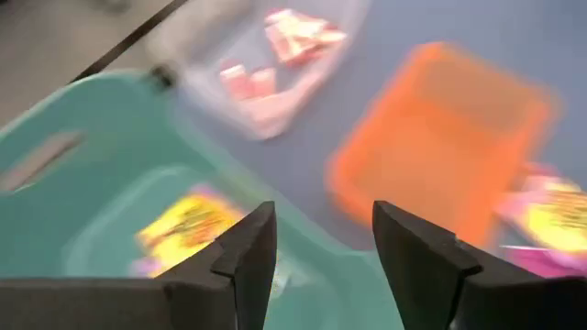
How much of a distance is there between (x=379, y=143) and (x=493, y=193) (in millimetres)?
113

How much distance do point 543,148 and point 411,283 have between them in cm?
33.2

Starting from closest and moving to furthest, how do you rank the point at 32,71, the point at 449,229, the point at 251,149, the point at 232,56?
the point at 449,229, the point at 251,149, the point at 232,56, the point at 32,71

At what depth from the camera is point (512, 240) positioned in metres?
0.274

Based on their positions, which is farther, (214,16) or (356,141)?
(214,16)

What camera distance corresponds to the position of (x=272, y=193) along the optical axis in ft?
0.968

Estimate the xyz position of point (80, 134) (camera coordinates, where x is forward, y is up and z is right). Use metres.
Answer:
(0.227, 0.026, -0.166)

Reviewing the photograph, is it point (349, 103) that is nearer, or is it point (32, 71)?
point (349, 103)

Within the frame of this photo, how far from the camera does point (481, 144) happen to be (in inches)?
12.30

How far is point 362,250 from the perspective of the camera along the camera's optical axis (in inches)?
10.79

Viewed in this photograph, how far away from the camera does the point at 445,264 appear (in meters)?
0.063

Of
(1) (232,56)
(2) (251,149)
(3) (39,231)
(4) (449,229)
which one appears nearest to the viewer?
(3) (39,231)

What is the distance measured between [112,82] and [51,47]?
5.616 feet

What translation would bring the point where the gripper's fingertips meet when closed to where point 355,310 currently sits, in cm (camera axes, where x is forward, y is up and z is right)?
(14.2, -10.2, 4.1)

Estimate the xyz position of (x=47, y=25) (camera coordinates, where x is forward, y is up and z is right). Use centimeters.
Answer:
(151.2, 73.3, -127.7)

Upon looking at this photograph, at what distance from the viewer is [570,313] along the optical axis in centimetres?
3.7

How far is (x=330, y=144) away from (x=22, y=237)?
0.896ft

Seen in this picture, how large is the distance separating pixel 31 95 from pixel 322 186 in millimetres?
1627

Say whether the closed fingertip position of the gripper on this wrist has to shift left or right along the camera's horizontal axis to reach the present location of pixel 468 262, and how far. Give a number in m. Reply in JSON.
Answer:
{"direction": "right", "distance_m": 0.026}

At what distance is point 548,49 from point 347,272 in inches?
14.99

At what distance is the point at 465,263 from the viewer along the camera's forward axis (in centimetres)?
6.2

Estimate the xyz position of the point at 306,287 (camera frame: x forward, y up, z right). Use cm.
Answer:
(26.1, -10.5, 1.0)

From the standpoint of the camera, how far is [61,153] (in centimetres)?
22.6

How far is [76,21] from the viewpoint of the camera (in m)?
1.520

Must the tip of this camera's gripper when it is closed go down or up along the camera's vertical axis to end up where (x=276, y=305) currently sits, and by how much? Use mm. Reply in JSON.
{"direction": "down", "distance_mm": 100}

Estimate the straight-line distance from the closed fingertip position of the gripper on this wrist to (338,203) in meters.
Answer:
0.186

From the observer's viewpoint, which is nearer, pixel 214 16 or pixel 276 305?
pixel 276 305
